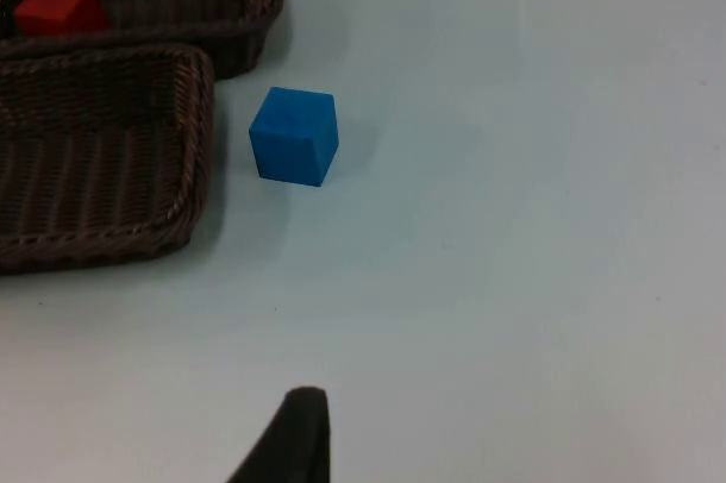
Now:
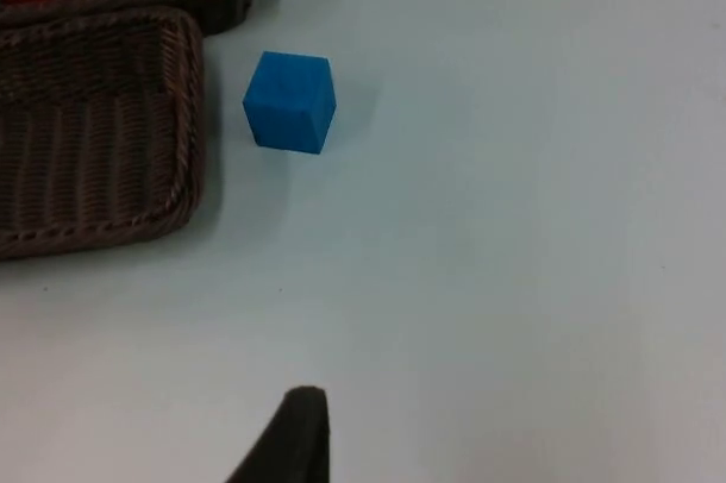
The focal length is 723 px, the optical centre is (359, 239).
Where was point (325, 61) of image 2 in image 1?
[330, 97]
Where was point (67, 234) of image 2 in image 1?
[68, 240]
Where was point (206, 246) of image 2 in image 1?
[204, 267]
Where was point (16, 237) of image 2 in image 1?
[17, 241]
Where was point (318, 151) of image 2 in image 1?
[319, 184]
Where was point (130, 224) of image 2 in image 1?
[131, 232]
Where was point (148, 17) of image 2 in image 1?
[163, 52]
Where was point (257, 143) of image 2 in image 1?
[260, 174]
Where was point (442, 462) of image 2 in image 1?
[433, 481]
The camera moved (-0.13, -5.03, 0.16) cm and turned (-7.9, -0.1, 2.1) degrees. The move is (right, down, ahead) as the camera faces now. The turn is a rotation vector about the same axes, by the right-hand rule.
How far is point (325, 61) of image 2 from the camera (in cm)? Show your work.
In image 1: (330, 97)
Lens distortion: small
With the camera's turn undone = (330, 97) rotated by (7.9, 0.1, -2.1) degrees = (323, -9)
Parallax in y = -9 - 61 = -70 px
Pixels from centre = -9 - 239 = -248 px
Depth = (focal length * move down - pixels from centre * move ahead) / parallax = (723 * (-5.03) - (-248) * 0.16) / (-70) = (-3636.69 - (-39.68)) / (-70) = -3597.01 / (-70) = 51.4 cm
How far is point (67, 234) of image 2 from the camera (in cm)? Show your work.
In image 1: (68, 240)
Lens distortion: small
With the camera's turn undone = (68, 240) rotated by (7.9, 0.1, -2.1) degrees = (65, 151)
Parallax in y = 151 - 234 = -83 px
Pixels from centre = 151 - 239 = -88 px
Depth = (focal length * move down - pixels from centre * move ahead) / parallax = (723 * (-5.03) - (-88) * 0.16) / (-83) = (-3636.69 - (-14.08)) / (-83) = -3622.61 / (-83) = 43.6 cm
